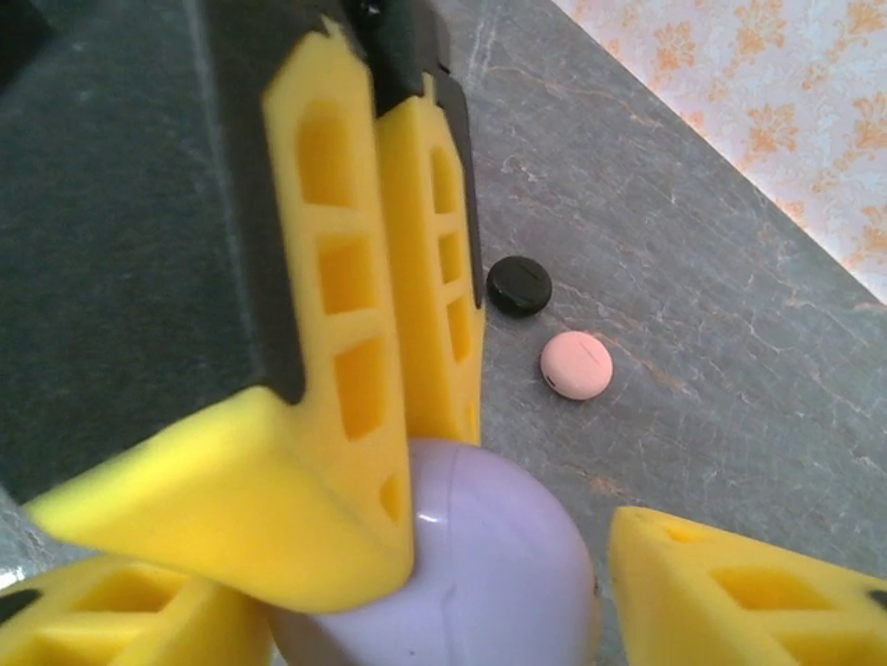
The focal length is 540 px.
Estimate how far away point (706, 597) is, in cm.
6.2
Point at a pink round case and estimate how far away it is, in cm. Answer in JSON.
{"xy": [575, 365], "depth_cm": 36.6}
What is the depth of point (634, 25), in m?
0.61
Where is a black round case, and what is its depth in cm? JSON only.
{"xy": [519, 285], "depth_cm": 39.4}
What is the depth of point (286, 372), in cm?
4.5
